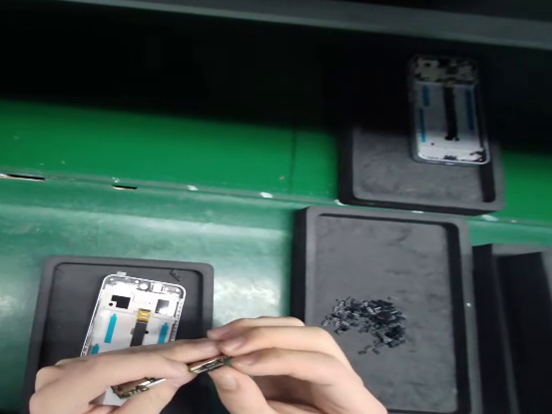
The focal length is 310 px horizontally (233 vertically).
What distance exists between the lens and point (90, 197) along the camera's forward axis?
284 millimetres

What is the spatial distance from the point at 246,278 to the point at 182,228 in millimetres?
92

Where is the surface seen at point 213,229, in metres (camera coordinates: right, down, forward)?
(-0.056, 0.026, 0.326)

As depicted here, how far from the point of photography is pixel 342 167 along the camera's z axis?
0.418 metres

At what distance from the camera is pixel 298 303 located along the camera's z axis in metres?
0.319

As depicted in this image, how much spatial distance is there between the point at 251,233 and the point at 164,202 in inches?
3.85

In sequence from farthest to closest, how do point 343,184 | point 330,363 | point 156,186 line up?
1. point 343,184
2. point 156,186
3. point 330,363

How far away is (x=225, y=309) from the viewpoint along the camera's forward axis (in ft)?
0.975

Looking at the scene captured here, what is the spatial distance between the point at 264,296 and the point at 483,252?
0.699 ft

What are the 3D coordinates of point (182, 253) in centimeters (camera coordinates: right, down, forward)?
(-8.1, 5.6, 30.2)

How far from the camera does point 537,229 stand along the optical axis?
1.651ft

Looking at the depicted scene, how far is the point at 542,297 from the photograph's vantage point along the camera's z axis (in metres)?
0.370

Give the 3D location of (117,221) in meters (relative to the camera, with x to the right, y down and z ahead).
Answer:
(-0.144, 0.011, 0.286)

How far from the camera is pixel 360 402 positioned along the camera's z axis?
0.165m

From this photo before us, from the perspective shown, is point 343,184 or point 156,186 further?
point 343,184

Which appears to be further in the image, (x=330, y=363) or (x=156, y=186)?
(x=156, y=186)

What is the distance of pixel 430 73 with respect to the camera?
20.21 inches

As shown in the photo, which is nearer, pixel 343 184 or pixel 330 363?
pixel 330 363

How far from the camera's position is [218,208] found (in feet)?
1.104

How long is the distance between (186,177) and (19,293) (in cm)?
23.8

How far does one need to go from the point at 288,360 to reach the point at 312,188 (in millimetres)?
279

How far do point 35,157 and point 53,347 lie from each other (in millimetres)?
259

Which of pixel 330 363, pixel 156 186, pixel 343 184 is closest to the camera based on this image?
pixel 330 363
